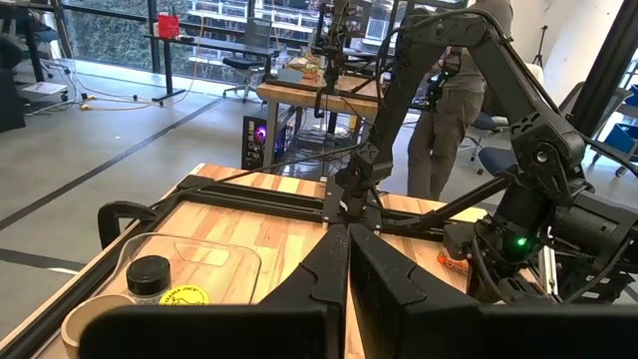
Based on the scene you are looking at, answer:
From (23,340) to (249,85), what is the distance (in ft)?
14.769

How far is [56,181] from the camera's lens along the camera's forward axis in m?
2.228

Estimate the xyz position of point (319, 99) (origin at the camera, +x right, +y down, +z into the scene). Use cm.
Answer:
(-0.8, -46.6, 180.6)

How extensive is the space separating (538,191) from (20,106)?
3.976 m

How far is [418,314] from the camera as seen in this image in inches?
2.07

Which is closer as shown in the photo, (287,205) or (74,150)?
(287,205)

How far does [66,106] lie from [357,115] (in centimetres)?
353.4

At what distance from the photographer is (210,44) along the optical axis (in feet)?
12.718

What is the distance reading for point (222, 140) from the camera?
3.308m

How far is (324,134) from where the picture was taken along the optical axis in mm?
3085

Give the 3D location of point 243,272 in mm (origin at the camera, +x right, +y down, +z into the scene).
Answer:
(-126, 146, 525)

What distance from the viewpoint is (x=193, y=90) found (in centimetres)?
470.9

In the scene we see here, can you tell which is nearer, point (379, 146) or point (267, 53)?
point (379, 146)

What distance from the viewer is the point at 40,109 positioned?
3.377 meters

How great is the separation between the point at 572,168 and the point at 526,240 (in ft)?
0.344

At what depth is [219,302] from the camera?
46.4 cm

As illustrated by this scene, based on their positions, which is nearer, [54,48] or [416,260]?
[416,260]

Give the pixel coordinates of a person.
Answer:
[459, 110]
